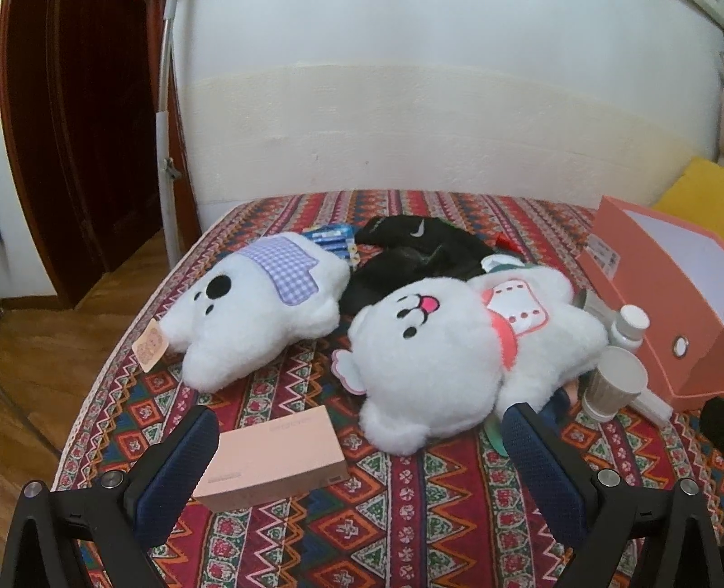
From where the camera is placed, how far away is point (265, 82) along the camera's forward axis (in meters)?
0.66

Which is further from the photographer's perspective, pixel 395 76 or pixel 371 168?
pixel 371 168

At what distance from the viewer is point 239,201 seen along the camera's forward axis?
0.85 m

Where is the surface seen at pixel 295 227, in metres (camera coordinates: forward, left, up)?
(0.577, 0.117, 0.135)

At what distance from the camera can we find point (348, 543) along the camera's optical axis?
19.1cm

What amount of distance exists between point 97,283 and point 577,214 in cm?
193.4

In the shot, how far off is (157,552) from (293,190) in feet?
2.70

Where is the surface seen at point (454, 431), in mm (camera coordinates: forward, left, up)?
(226, -67, -92)

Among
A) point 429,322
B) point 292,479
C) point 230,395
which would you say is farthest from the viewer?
point 230,395

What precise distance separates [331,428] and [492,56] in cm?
82.3

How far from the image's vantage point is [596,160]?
69.3 centimetres

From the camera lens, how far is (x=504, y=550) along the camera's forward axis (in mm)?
177

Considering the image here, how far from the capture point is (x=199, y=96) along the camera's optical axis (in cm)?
67.3

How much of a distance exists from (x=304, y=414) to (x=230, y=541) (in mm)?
117

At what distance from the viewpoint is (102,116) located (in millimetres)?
1001

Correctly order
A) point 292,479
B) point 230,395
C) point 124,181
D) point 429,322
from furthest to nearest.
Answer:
point 124,181 > point 230,395 > point 429,322 > point 292,479

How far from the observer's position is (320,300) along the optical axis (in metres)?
0.31

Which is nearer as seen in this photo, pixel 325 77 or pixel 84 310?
pixel 325 77

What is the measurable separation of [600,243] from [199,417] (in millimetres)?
517

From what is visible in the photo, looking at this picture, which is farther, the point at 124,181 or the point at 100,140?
the point at 124,181

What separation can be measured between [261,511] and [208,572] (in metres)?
0.07

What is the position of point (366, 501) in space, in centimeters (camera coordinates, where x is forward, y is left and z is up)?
(21.8, -0.4, -14.5)

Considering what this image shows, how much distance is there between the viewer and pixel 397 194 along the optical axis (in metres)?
0.71
